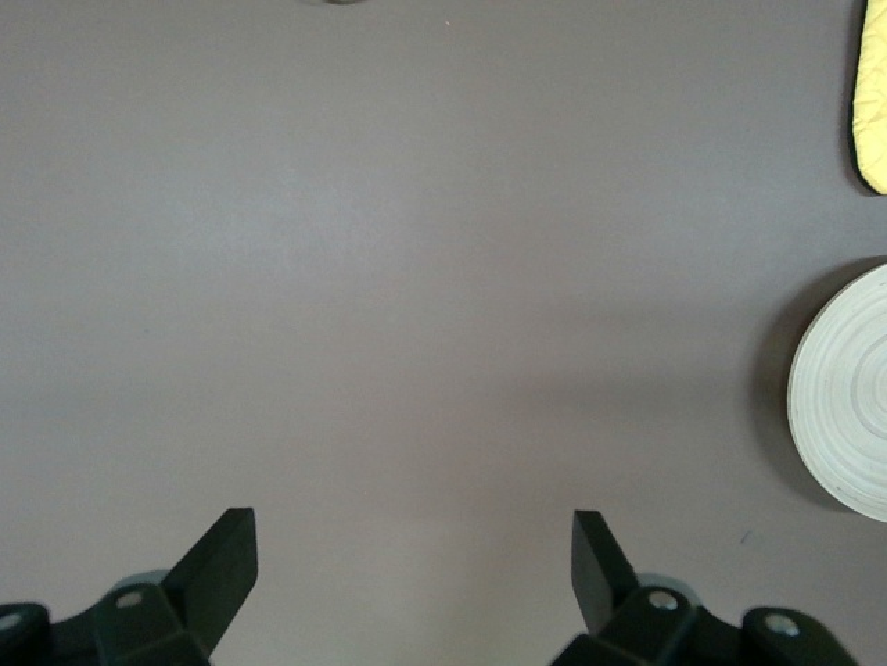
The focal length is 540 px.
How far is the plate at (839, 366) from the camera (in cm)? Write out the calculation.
Real size: about 22.6 cm
Opposite edges: (837, 294), (837, 498)
Size in pixels = 498 - 294 = 204 px
Depth = focal length * real size / size in pixels = 540 * 22.6 / 204 = 59.8 cm
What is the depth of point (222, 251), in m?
0.611
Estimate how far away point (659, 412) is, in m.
0.622
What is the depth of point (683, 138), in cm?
57.8
